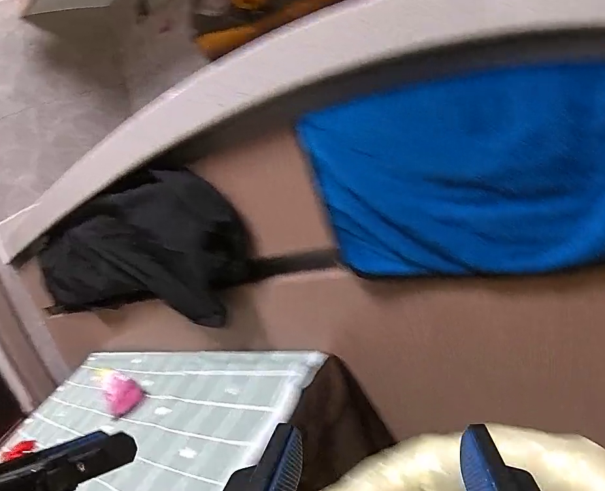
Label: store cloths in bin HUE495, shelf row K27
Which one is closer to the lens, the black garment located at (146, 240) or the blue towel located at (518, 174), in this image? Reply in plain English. The black garment located at (146, 240) and the blue towel located at (518, 174) differ in depth, and the closer of them is the blue towel.
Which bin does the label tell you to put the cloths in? Bin HUE495
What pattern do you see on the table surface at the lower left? It has pale lines running across a greyish-green background.
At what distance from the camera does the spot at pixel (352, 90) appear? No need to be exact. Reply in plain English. Looking through the camera, the spot at pixel (352, 90) is about 33 cm away.
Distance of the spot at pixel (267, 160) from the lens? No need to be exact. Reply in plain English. Measured from the camera, the spot at pixel (267, 160) is 40 cm away.
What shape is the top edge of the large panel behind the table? It is curved, like a gentle arch.
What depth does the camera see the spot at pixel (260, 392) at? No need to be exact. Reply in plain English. The distance from the camera to the spot at pixel (260, 392) is 41 cm.
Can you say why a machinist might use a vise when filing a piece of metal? A vise holds the piece firmly so it doesn't move while being filed.
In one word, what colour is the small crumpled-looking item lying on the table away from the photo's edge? Pink
